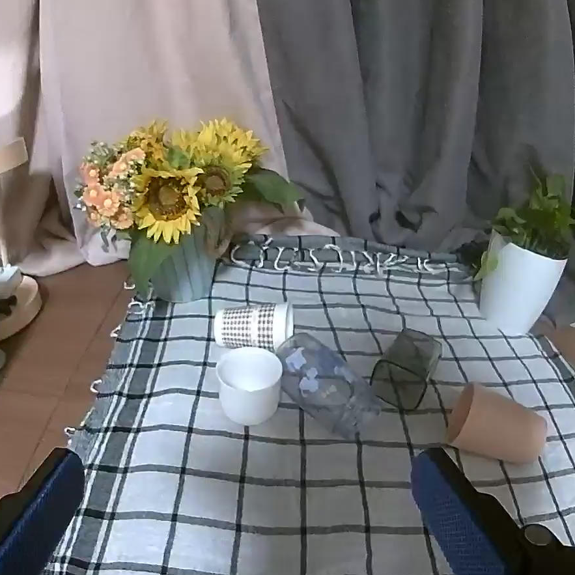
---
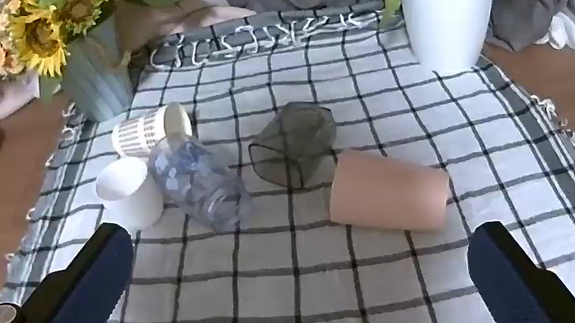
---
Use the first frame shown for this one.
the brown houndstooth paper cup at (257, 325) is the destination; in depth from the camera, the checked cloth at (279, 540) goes farther
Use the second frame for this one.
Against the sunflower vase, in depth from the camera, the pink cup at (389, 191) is closer.
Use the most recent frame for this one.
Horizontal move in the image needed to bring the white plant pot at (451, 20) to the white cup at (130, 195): left.
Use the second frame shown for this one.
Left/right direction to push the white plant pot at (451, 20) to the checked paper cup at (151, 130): left.
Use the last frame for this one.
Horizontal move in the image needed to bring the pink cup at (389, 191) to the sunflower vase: left.
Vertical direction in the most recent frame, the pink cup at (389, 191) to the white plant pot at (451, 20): up.
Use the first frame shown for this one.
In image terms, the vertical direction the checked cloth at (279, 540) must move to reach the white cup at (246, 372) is up.
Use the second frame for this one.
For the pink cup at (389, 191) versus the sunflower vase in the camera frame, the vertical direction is down.
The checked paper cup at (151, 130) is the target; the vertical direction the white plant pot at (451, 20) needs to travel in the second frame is down.
